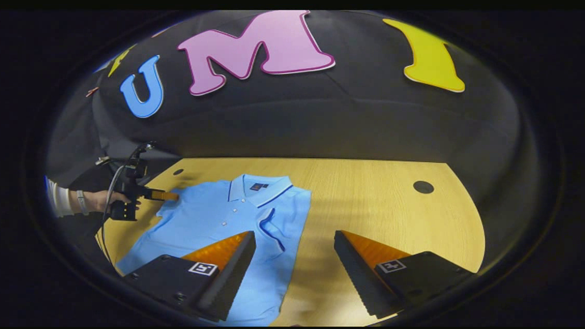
In this image, the depth of the surface at (172,185) is roughly 47.6 cm.
Checking the surface at (202,266) against the surface at (390,159), the one with less depth is the surface at (202,266).
Seen from the camera, the surface at (284,162) lies at a depth of 52.5 cm.
The surface at (321,134) sits 42.7 cm from the camera.
The depth of the surface at (337,151) is 47.2 cm.
The 3D distance between the surface at (202,266) and the surface at (337,151) comes to 47.1 cm.
From where the picture was taken, the surface at (409,142) is about 36.4 cm away.
